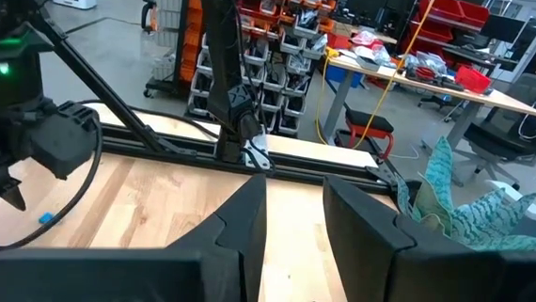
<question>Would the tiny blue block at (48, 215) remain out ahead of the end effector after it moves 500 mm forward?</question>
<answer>Nope</answer>
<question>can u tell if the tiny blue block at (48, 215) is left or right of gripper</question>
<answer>Left</answer>
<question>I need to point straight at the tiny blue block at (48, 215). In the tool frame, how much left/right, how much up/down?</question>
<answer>309 mm left / 195 mm down</answer>
